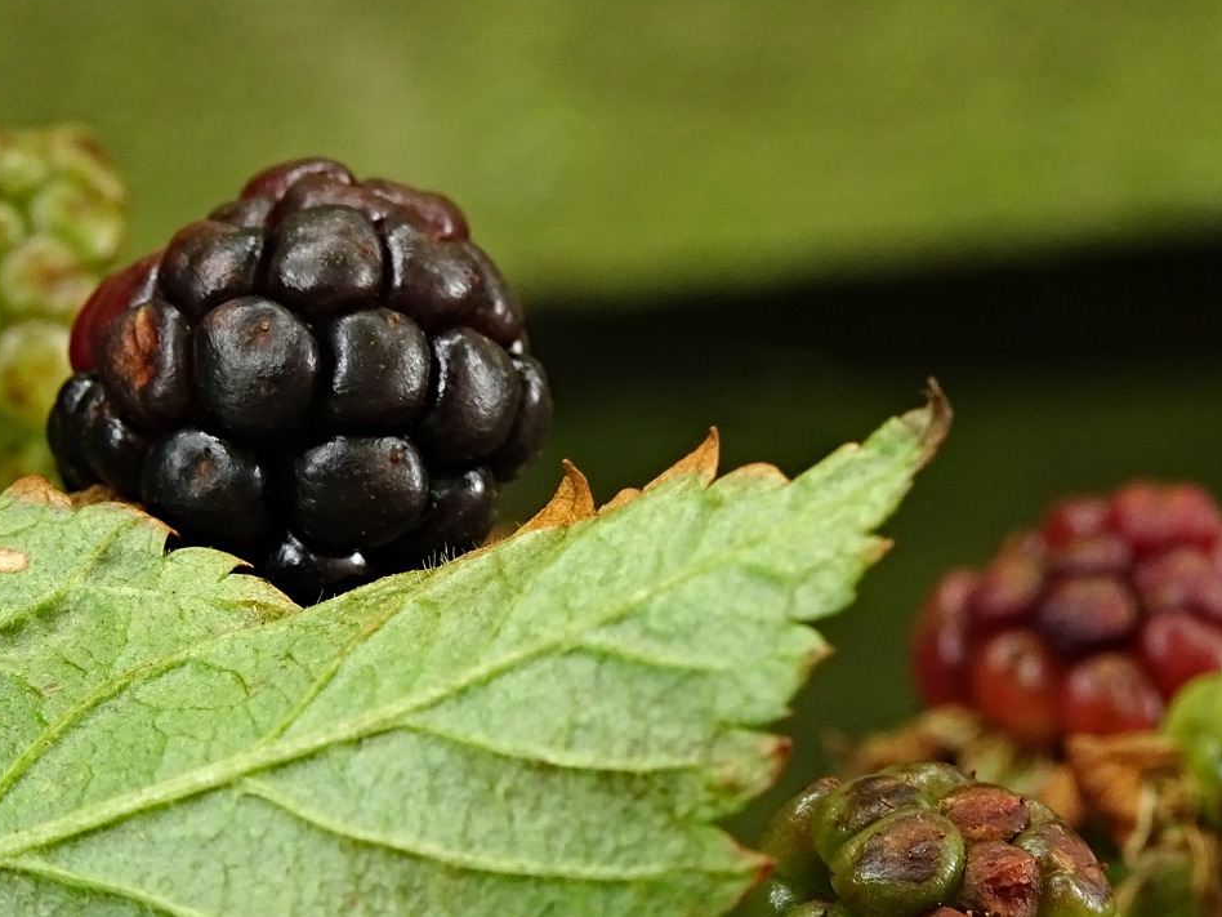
How far into the scene is the spot at pixel column 286, row 390, counting from the camera?
A: 0.517 m
B: 0.082 m
C: 0.151 m
D: 0.279 m
B
how about the spot at pixel column 81, row 254, is it farther than 0.3 m from the camera
A: Yes
B: No
B
What depth would a depth sensor at the camera report for the ripe black blackberry near column 307, row 382?
A: 0.137 m
B: 0.082 m
C: 0.228 m
D: 0.049 m
B
